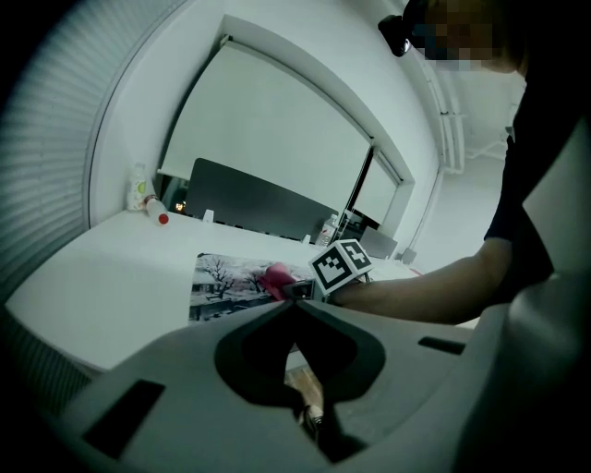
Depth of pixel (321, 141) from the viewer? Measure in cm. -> 81.7 centimeters
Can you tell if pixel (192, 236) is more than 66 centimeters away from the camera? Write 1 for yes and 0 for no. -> 0
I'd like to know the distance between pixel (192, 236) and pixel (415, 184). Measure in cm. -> 219.1 centimeters
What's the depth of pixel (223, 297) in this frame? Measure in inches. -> 9.9 inches
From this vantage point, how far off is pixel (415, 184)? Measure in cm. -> 138.4 centimeters
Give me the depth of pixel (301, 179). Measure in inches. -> 34.1 inches
